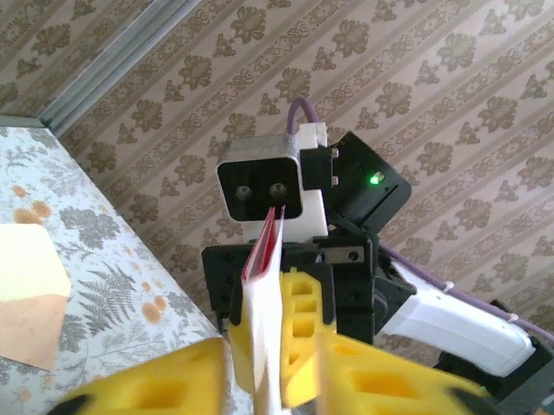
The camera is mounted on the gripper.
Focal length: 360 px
gripper has to go right for the envelope at x=11, y=293? True or false?
False.
Distance of the envelope at x=11, y=293 from the lens, in cm?
42.0
